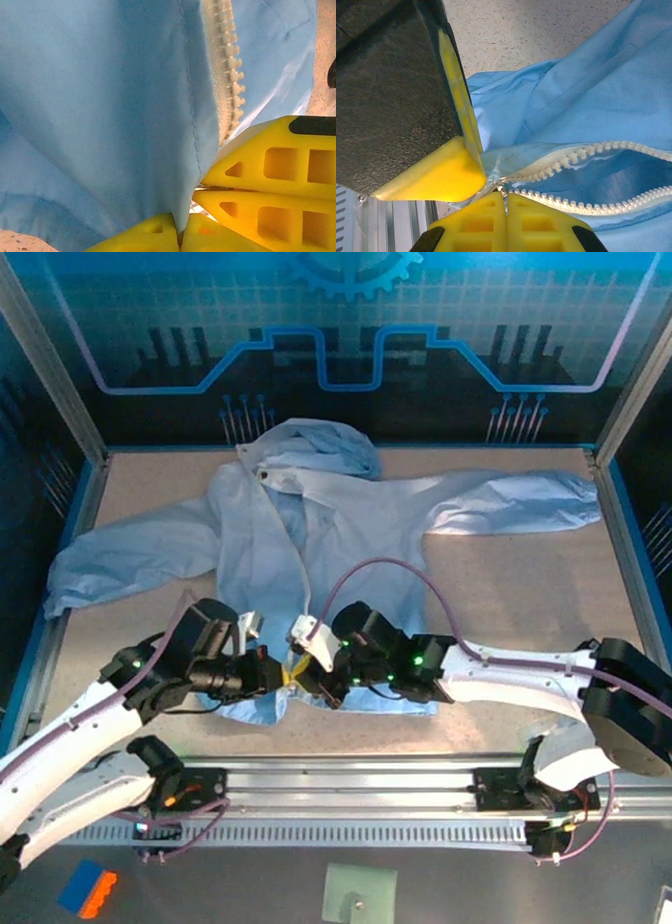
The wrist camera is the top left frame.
- What's the distance from my viewpoint to point <325, 26>? Round it.
- 42 centimetres
- What's the distance from my viewpoint to point <167, 231>? Round it.
- 8 centimetres
- What's the distance from my viewpoint to point <307, 151>? Round it.
- 9 centimetres
- What's the distance from my viewpoint to point <244, 247>? Round it.
- 7 centimetres
